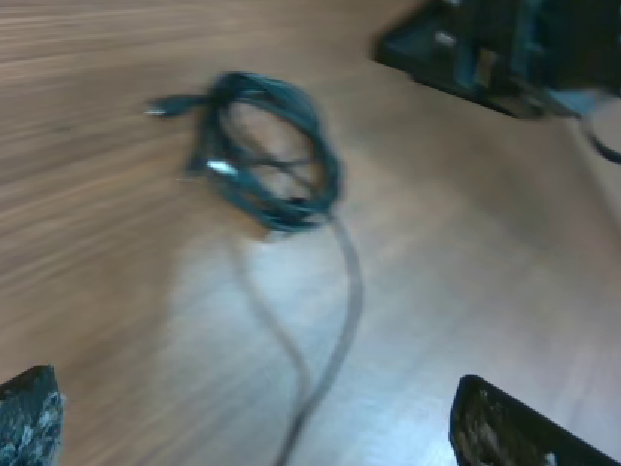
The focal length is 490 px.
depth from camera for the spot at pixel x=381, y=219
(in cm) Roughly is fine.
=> 42 centimeters
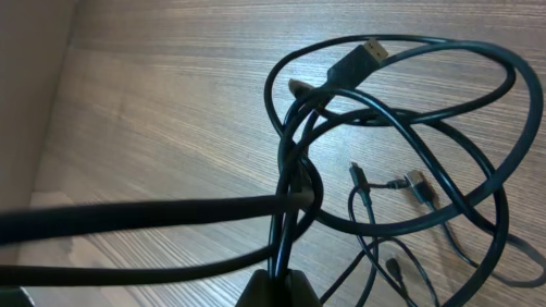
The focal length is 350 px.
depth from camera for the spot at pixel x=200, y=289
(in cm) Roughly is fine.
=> 44 centimeters
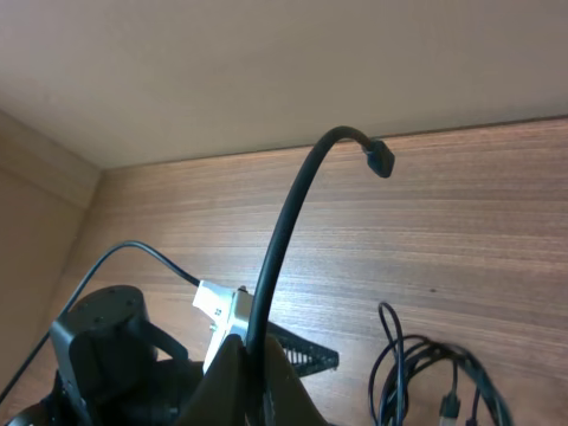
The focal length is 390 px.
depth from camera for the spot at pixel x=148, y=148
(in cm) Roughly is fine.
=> 78 centimeters
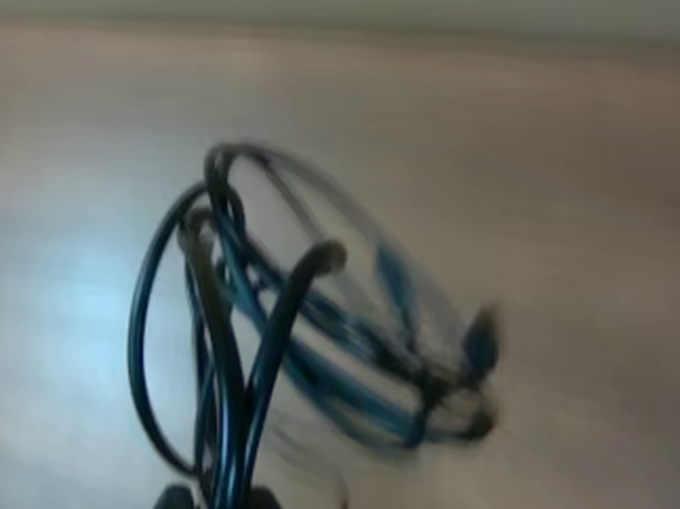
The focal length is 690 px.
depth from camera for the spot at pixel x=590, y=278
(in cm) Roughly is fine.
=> 46 centimeters
